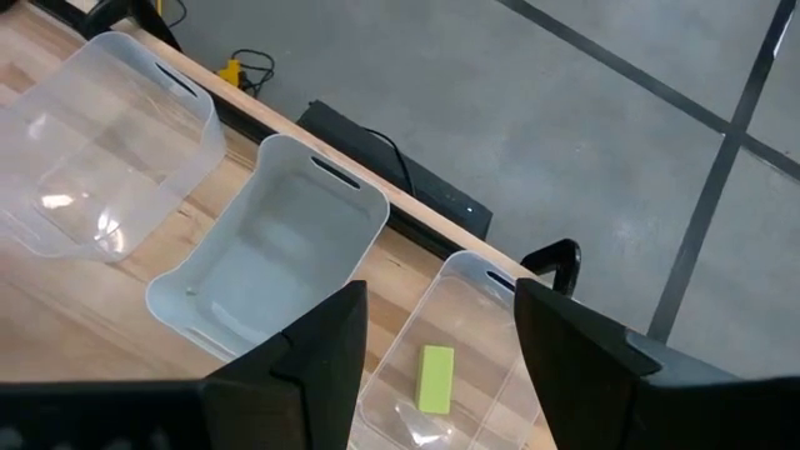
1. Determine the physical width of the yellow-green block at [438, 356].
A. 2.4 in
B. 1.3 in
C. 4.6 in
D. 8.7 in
B. 1.3 in
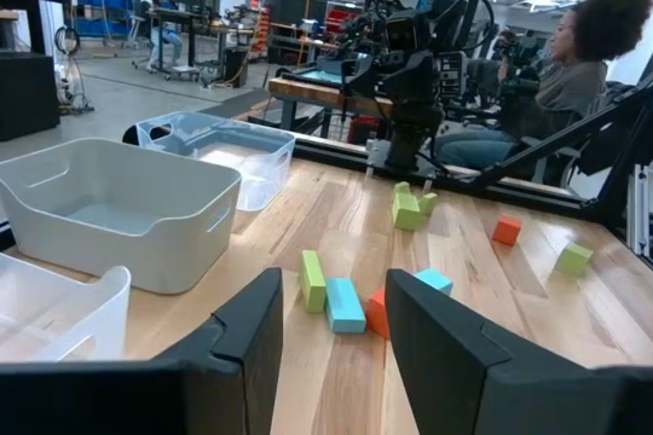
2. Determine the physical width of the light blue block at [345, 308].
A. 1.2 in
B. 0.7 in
A. 1.2 in
